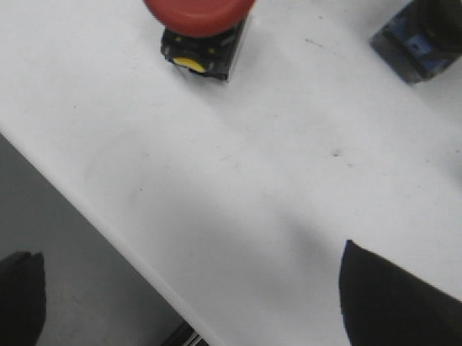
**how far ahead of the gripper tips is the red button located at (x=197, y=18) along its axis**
about 3.6 cm

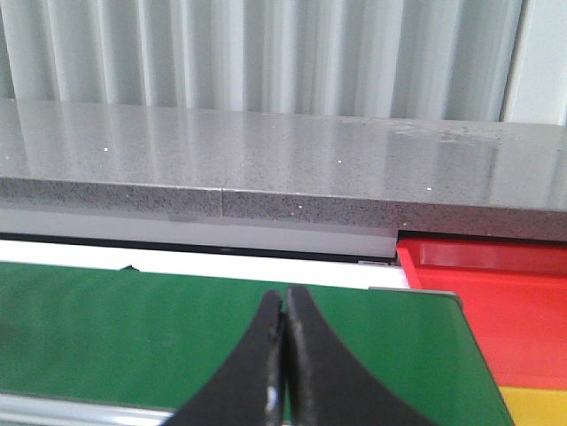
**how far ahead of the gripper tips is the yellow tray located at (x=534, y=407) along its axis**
about 14.6 cm

